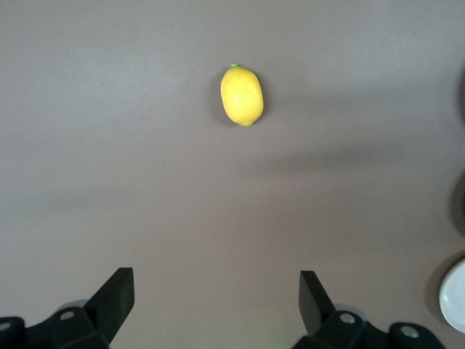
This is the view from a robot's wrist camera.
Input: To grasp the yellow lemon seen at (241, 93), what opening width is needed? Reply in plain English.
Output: Looks like 59 millimeters.
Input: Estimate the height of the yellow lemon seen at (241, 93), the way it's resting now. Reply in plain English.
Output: I'd say 52 millimeters.
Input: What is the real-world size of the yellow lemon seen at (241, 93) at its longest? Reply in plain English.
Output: My estimate is 95 millimeters.
